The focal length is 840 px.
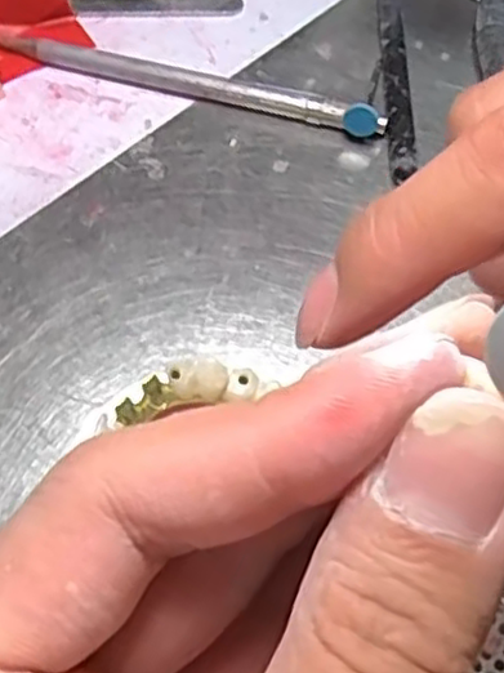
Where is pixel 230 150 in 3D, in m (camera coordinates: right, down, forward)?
(-0.007, -0.060, 0.267)

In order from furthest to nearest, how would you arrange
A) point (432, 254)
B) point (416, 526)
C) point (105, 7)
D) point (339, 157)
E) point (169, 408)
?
point (105, 7) > point (339, 157) > point (169, 408) > point (432, 254) > point (416, 526)

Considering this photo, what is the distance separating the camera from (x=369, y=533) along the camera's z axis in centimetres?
9.7

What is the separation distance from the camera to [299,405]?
0.10m

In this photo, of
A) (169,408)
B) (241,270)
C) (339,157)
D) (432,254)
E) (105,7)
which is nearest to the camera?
(432,254)

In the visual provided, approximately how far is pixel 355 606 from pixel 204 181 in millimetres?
186

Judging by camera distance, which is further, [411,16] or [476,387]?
[411,16]

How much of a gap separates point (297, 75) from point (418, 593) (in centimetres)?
22.4

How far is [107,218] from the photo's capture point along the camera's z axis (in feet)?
0.83

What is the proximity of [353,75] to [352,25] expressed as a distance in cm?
2.8

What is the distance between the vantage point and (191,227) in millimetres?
252

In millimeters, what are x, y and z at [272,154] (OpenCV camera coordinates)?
(7, -59, 267)

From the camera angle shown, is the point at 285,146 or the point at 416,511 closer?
the point at 416,511

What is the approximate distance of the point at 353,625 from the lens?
9.3 cm

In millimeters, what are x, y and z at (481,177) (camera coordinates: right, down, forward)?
(32, -22, 115)

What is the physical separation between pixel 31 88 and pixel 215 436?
217 mm

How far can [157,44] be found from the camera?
0.958ft

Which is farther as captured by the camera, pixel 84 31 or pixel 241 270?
pixel 84 31

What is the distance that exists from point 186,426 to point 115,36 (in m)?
0.23

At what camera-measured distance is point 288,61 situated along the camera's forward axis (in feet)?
0.94

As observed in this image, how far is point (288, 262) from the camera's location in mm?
244

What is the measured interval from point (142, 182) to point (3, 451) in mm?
93

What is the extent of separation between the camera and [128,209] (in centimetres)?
25.5
